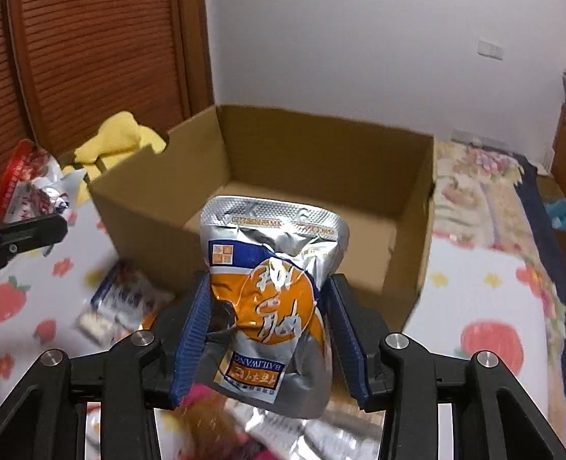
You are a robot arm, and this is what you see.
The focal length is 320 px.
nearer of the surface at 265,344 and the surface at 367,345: The surface at 367,345.
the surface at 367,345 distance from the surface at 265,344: 0.037 m.
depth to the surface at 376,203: 0.402 m.
